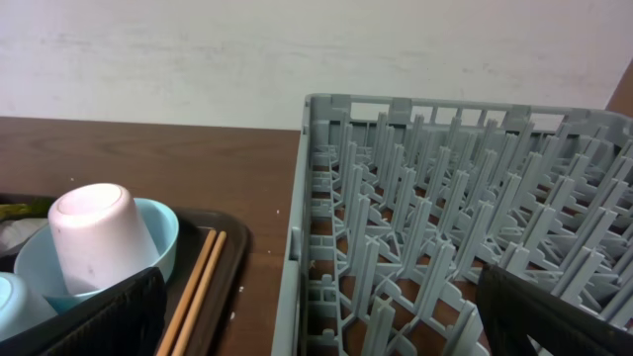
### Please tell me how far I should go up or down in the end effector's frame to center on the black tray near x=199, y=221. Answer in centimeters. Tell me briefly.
The gripper should go 12.8 cm down.

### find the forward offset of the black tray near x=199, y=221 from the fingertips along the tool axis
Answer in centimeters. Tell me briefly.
Something like 24.0 cm.

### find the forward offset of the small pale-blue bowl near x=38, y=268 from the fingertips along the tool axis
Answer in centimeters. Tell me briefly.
Something like 12.8 cm.

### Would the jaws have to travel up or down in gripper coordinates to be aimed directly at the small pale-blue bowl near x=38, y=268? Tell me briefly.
The gripper should go down.

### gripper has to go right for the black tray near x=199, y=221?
no

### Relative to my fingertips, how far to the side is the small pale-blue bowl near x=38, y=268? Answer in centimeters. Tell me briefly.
Around 22.2 cm left.

